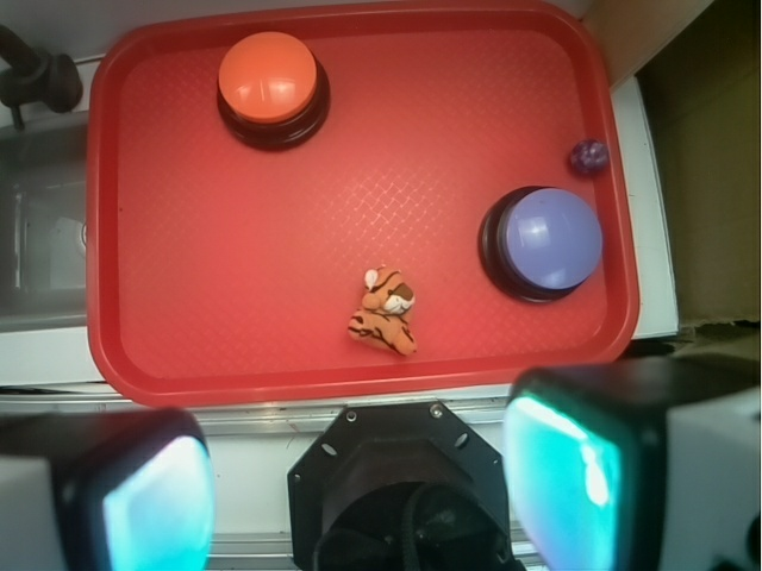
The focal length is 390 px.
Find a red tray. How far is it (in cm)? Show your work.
Location: (132, 213)
Endpoints: (86, 219), (622, 182)
Span in pixels = sqrt((622 - 86)**2 + (219 - 182)**2) = 537 px
True span ~ 40.3 cm
Distance from the camera = focal length * true span / span in pixels = 390 * 40.3 / 537 = 29.3 cm
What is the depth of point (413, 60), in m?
0.31
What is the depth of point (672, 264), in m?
0.30
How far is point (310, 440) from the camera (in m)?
0.28
